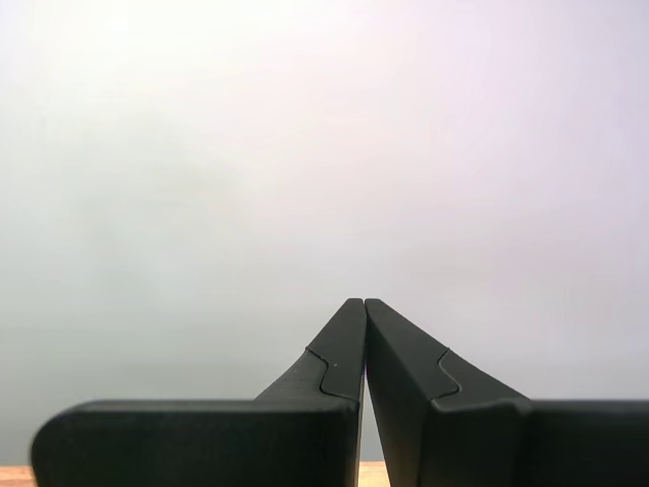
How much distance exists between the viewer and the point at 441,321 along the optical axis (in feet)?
3.172

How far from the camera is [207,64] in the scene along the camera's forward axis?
0.803 meters

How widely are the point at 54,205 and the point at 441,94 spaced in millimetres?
857

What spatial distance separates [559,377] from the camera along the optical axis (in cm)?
100.5

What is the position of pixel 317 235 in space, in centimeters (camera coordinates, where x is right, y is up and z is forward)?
(-1.5, 1.7, 90.5)

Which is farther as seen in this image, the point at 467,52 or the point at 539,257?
the point at 539,257

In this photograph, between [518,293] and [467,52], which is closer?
[467,52]

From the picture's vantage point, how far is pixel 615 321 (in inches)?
37.76

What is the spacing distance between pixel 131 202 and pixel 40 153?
0.677 feet

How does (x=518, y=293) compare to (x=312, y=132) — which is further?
(x=518, y=293)

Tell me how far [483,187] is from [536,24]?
332 mm

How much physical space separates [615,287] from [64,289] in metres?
1.289

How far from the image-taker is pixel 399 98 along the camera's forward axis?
0.821 metres

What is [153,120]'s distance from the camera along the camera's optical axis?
32.83 inches

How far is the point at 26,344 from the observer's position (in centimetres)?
97.9

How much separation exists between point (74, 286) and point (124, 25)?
1.890 feet

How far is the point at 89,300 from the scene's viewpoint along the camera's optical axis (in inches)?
37.33

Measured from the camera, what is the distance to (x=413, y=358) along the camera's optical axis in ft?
0.234

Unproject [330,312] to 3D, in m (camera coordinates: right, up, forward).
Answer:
(0.014, -0.164, 0.963)

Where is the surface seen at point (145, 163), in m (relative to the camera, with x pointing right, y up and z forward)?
(-0.379, 0.168, 0.859)

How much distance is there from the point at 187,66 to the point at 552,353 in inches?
41.81
